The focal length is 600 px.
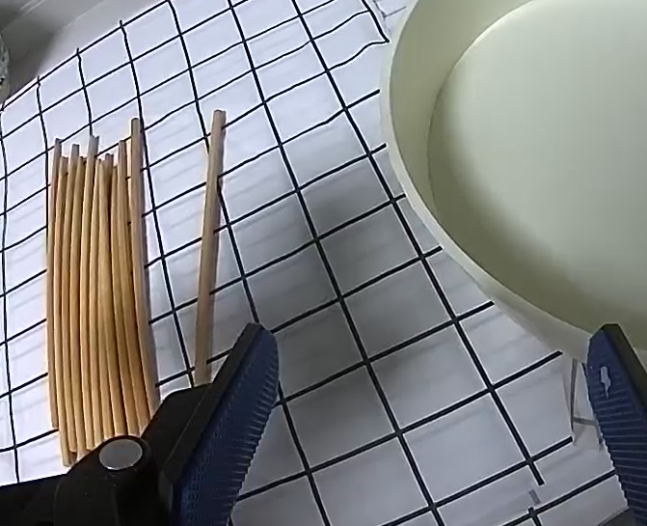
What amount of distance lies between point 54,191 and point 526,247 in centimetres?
34.9

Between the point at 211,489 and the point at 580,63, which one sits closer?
the point at 211,489

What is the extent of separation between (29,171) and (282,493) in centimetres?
34.1

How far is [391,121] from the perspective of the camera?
0.25m

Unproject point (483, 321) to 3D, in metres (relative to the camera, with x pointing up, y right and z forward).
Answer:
(-0.029, 0.077, 0.279)

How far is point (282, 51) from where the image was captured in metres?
0.41

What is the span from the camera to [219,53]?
43.6 cm

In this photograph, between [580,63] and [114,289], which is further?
[114,289]

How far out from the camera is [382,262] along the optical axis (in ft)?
1.02

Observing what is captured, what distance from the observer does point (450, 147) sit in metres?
0.30

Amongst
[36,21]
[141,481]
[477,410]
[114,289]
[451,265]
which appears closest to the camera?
[141,481]

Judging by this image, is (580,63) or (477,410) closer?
(477,410)

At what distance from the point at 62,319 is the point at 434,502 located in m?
0.26

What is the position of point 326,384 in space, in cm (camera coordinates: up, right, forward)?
(-6.0, 0.0, 29.1)

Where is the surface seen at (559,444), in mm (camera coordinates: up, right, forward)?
(-83, 101, 240)

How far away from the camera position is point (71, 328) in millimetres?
357

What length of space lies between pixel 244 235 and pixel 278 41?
164mm

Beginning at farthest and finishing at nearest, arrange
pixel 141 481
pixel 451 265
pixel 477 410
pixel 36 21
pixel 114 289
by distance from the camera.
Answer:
pixel 36 21, pixel 114 289, pixel 451 265, pixel 477 410, pixel 141 481

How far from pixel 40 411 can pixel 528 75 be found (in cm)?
36.2

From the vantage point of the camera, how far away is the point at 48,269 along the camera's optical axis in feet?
1.28

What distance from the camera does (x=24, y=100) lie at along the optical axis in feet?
1.55

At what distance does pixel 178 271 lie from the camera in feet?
1.16

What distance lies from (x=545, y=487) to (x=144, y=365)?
222mm
